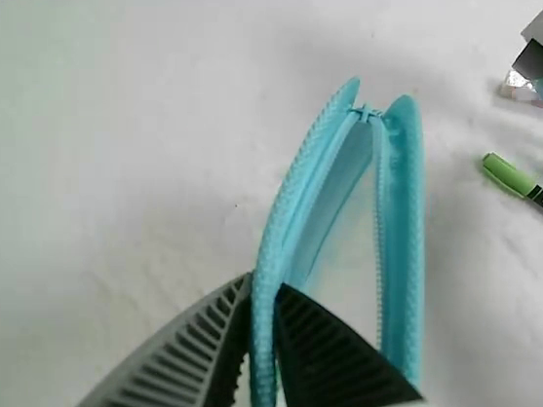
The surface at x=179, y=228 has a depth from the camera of 0.343 m.
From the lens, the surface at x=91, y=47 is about 0.418 m away.
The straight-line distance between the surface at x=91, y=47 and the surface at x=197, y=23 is 0.102 m.
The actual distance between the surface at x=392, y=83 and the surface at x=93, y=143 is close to 0.260 m.
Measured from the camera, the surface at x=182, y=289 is 0.326 m away.
